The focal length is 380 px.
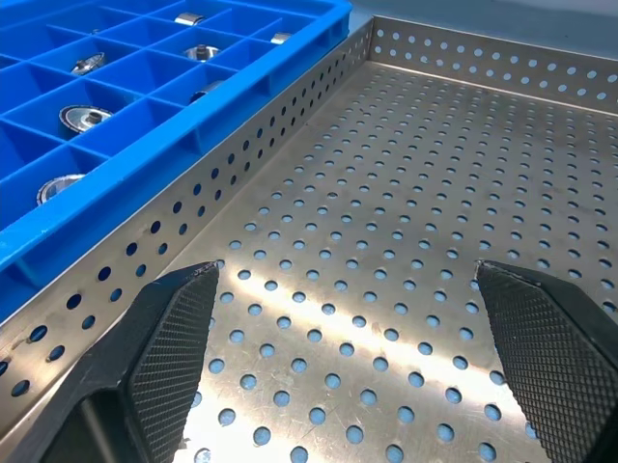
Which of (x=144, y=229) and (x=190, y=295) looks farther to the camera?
(x=144, y=229)

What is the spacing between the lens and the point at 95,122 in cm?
22.4

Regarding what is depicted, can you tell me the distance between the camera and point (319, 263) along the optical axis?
0.688ft

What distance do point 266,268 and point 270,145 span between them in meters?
0.102

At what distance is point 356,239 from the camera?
22.3 cm

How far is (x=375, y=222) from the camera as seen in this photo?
0.769 feet

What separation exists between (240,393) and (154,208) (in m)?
0.091

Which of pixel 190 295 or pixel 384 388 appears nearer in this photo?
pixel 190 295

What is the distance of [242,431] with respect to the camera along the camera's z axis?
0.150 meters

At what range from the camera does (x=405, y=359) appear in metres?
0.174

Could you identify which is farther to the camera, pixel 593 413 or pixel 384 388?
pixel 384 388

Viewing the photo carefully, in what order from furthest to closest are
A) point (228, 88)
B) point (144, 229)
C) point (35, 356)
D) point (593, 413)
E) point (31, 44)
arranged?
point (31, 44)
point (228, 88)
point (144, 229)
point (35, 356)
point (593, 413)

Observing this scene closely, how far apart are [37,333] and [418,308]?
166 mm

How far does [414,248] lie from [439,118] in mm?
157

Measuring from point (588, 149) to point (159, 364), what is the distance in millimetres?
349

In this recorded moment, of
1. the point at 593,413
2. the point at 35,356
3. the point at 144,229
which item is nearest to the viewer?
the point at 593,413

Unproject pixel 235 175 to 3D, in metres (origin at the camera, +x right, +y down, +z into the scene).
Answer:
(-0.043, -0.035, 0.236)

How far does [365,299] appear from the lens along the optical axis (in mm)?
197

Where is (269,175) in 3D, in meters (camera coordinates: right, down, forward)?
(-0.024, -0.039, 0.263)

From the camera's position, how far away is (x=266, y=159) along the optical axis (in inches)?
10.54

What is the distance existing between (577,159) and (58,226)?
0.336 metres

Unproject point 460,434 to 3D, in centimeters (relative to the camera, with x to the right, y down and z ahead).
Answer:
(6.2, 8.1, 15.2)

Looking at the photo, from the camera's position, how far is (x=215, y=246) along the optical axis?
0.215 meters
